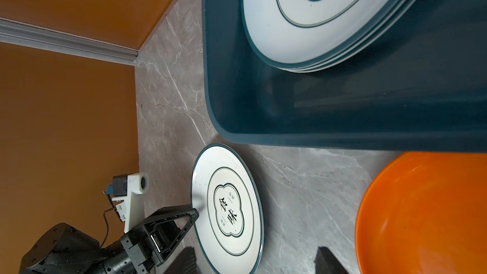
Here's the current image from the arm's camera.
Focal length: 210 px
To line up with the plastic bin near <449, 85>, does the gripper go right or left?
[1] left
[2] right
2
To line up with the orange plate near <455, 225>, should the gripper sidestep left or right?
[1] left
[2] right
2
On screen, must the orange plate near <455, 225> move down or up to reach the plastic bin near <449, 85>?
[1] down
[2] up
2
